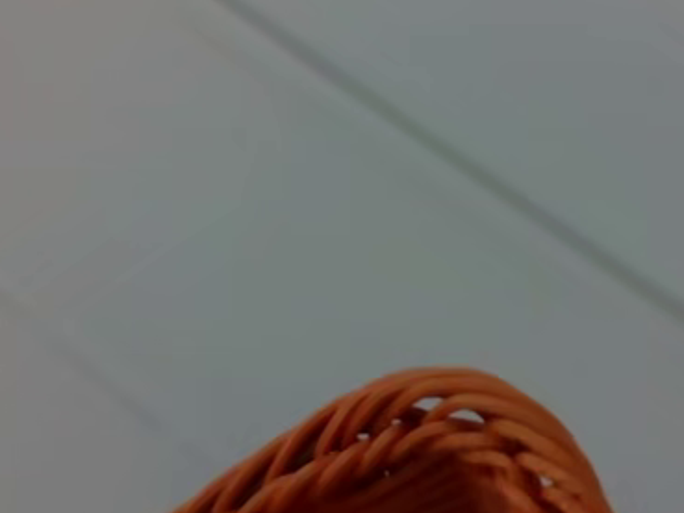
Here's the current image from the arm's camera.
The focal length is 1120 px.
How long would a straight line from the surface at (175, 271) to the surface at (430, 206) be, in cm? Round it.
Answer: 11
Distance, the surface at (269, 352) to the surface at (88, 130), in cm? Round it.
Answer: 13
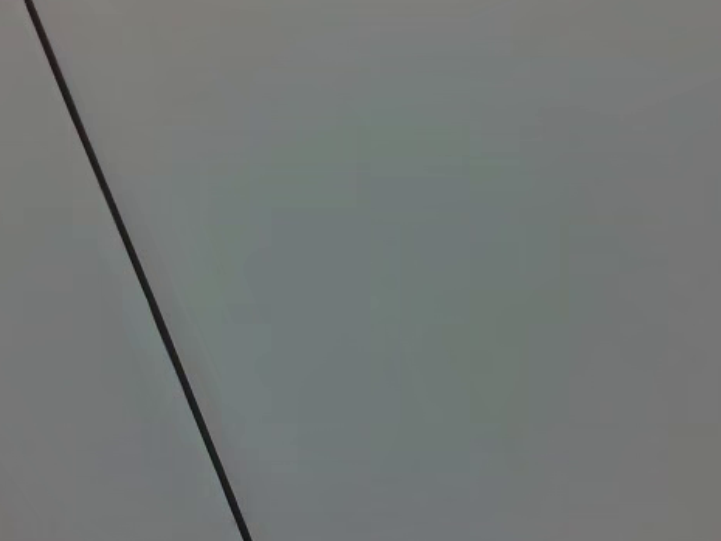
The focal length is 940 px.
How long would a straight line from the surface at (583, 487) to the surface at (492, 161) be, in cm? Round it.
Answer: 15
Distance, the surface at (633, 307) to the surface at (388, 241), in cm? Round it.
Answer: 11
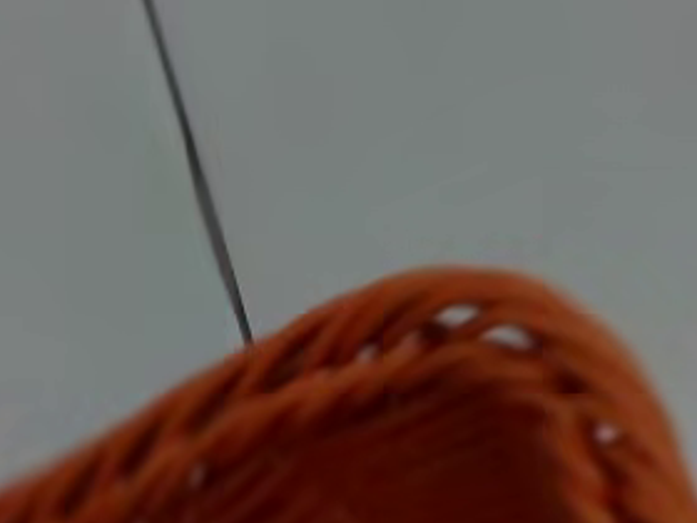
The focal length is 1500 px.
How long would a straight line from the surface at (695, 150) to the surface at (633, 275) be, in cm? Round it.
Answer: 5
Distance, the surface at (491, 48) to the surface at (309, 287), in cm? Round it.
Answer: 10
